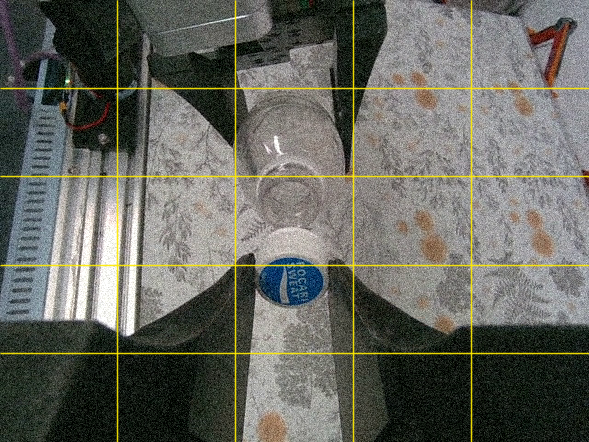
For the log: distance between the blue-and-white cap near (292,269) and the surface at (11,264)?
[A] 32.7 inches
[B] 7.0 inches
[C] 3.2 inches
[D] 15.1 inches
[D] 15.1 inches

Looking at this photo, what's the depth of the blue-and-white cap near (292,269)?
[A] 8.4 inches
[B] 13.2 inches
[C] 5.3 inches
[C] 5.3 inches

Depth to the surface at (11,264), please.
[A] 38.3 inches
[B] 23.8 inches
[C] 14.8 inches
[C] 14.8 inches

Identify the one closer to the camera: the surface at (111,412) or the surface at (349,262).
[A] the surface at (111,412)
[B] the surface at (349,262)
[A] the surface at (111,412)

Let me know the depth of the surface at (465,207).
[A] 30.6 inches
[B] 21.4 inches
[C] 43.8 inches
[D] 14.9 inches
[B] 21.4 inches

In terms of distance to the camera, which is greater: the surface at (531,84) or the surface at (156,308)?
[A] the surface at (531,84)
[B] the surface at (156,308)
[A] the surface at (531,84)

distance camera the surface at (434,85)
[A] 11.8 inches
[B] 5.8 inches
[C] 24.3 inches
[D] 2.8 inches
[C] 24.3 inches

